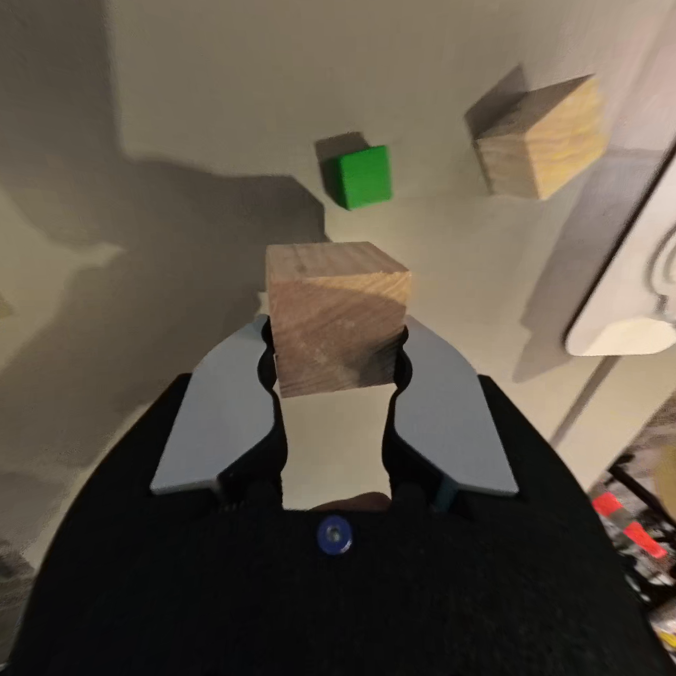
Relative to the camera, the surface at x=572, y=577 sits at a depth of 5 cm.
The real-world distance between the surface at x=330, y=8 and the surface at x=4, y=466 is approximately 34 cm.
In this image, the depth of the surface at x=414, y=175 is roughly 17 cm.
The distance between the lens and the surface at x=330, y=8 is 13 cm.
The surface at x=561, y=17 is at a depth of 15 cm.
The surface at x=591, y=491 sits 129 cm from the camera.
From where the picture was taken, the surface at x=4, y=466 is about 20 cm away.
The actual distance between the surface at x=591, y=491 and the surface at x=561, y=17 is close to 177 cm.
